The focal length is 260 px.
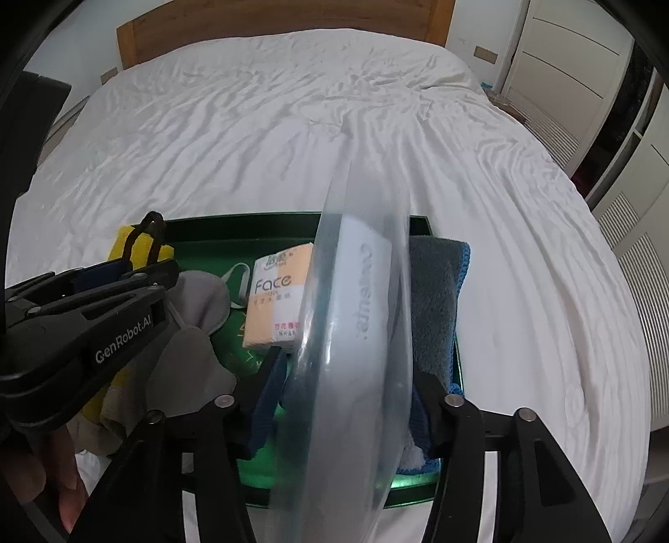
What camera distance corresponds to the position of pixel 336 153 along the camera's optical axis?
0.31 metres

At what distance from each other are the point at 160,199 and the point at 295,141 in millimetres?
195

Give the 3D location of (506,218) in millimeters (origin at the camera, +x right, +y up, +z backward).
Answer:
(211, 83, -271)

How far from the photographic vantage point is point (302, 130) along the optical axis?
340mm

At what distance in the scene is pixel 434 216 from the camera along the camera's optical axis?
255mm

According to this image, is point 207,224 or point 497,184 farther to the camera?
point 497,184

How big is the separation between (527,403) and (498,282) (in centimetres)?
11.9

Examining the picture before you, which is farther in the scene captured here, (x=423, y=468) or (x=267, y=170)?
(x=267, y=170)

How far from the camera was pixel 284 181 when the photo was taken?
274 millimetres

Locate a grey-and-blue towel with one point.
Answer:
[435, 301]

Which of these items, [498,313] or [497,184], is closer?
[498,313]

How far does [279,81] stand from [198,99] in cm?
20.2

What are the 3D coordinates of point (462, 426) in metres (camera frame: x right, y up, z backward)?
(0.037, -0.042, -0.064)

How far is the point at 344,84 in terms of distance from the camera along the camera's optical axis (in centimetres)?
47.1

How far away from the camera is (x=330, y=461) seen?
81 millimetres

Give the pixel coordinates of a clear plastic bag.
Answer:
(360, 334)

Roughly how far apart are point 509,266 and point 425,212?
4.25 inches

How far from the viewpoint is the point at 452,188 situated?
0.939 feet

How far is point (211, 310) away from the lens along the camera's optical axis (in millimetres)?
188
